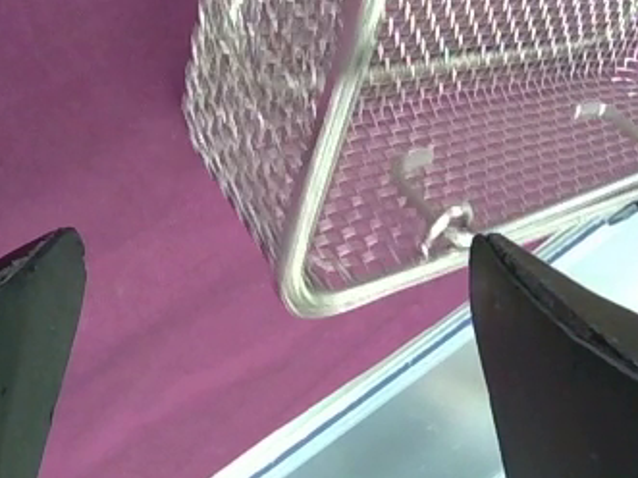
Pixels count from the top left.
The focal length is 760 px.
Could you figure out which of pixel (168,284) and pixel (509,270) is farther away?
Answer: pixel (168,284)
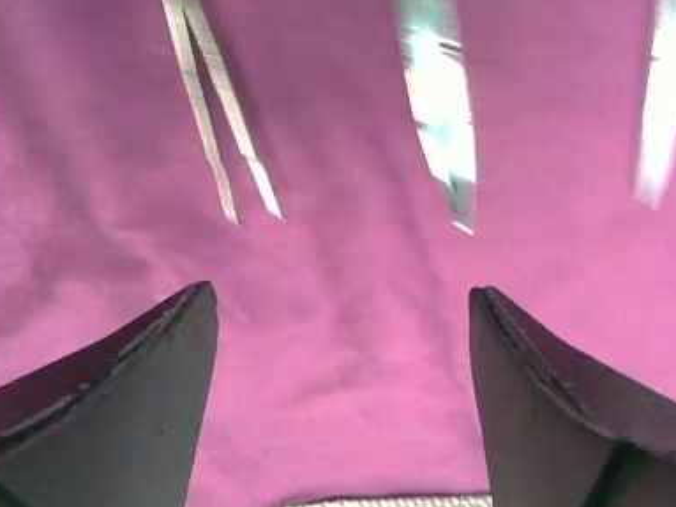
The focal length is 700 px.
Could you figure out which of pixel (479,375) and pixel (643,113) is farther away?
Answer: pixel (643,113)
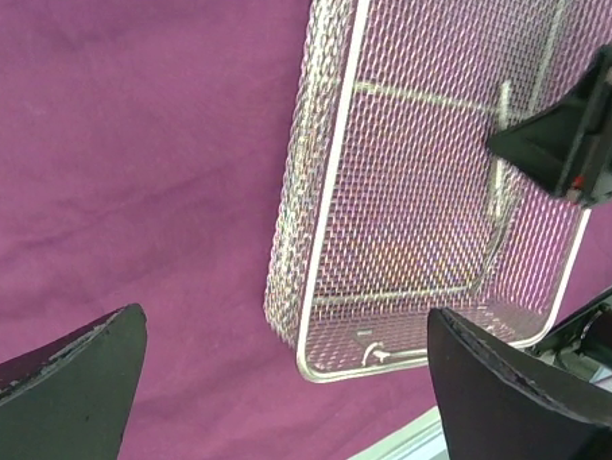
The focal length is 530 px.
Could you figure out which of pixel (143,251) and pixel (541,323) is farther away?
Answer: pixel (541,323)
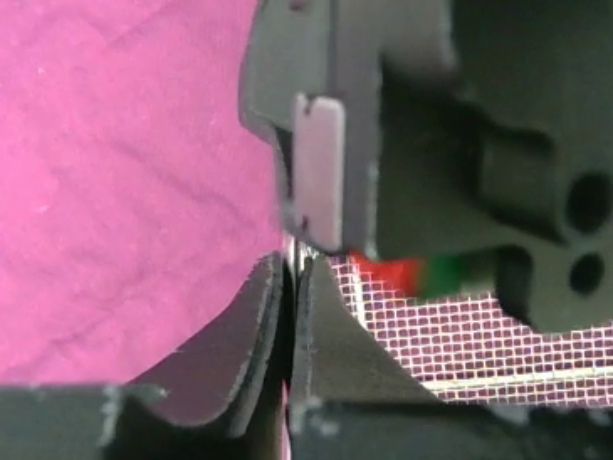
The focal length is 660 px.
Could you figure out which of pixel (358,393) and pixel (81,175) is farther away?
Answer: pixel (81,175)
